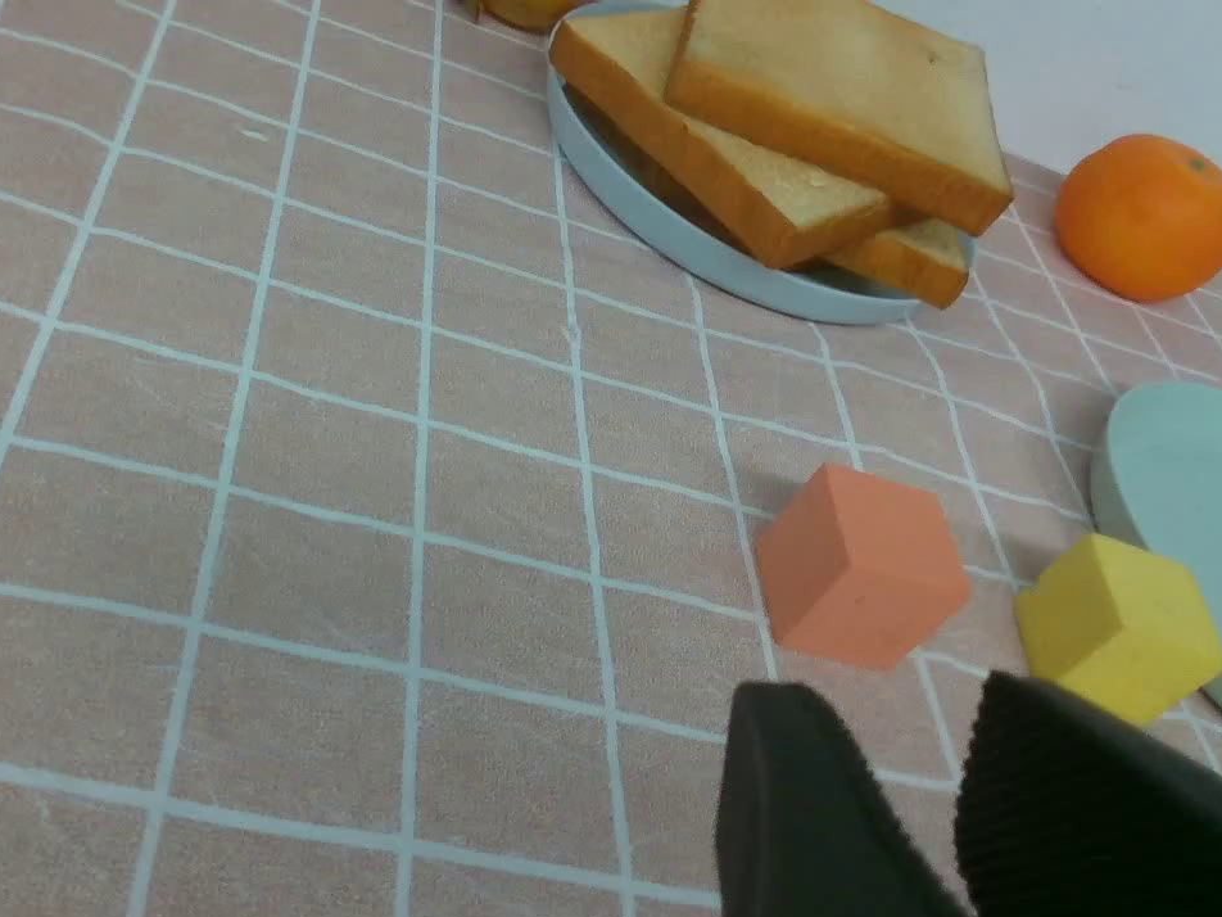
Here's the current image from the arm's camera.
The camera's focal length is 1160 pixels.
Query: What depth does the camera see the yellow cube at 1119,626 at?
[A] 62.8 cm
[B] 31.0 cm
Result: [B] 31.0 cm
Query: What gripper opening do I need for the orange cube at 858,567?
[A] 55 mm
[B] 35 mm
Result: [A] 55 mm
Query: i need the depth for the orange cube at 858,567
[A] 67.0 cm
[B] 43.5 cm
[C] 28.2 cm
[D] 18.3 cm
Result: [C] 28.2 cm
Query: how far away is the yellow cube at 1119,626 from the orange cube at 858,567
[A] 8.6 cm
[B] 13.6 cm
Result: [A] 8.6 cm
